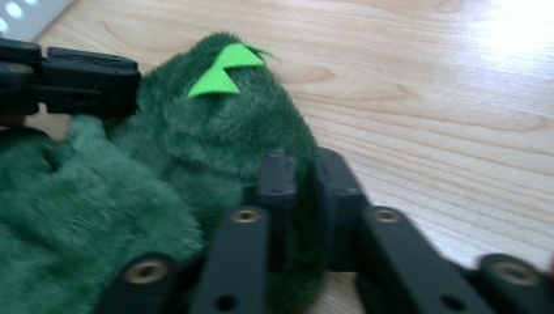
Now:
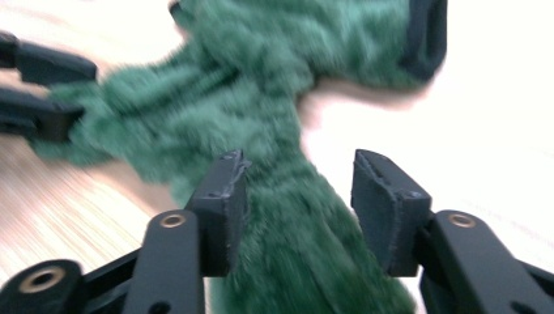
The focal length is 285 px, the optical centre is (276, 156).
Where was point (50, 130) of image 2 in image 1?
moved
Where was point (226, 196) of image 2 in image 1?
moved
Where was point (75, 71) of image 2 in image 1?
moved
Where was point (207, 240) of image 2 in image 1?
on the gripper
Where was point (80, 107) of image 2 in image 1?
moved
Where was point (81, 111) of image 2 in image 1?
moved
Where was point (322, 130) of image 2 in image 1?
out of view
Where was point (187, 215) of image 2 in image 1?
on the gripper
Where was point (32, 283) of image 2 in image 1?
on the gripper
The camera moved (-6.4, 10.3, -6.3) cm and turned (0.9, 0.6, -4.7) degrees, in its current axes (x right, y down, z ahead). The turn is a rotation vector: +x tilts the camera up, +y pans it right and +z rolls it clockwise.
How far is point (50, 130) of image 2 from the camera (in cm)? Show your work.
Match in image 1: it moved, so can't triangulate
Estimated depth ≈ 14.6 cm
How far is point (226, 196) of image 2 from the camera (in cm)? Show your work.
Match in image 1: it moved, so can't triangulate
Estimated depth ≈ 6.8 cm
